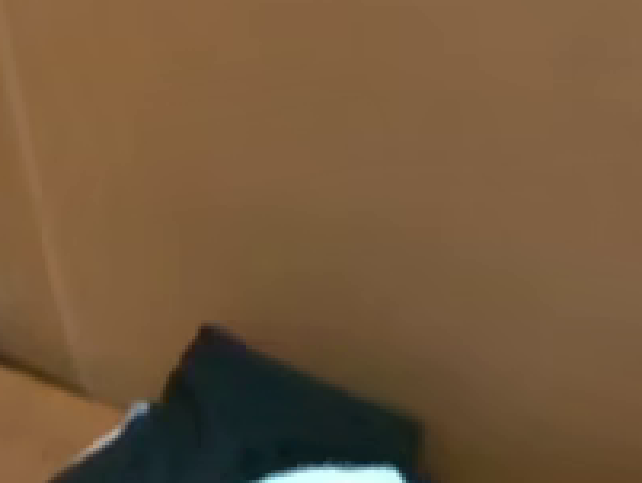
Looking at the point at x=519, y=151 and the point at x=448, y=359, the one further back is the point at x=448, y=359.
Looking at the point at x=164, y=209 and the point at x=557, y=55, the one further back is the point at x=164, y=209.
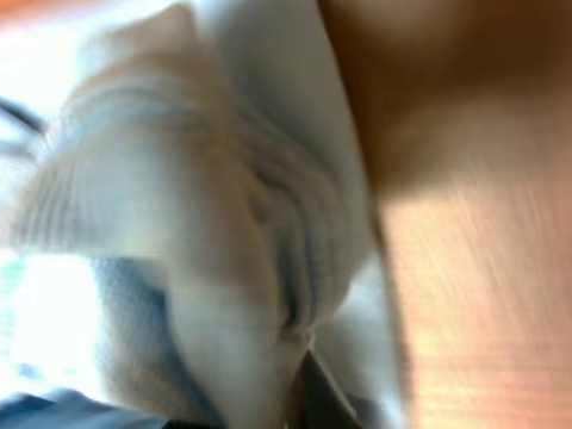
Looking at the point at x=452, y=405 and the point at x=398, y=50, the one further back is the point at x=452, y=405.
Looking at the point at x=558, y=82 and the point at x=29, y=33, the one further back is the point at x=29, y=33.
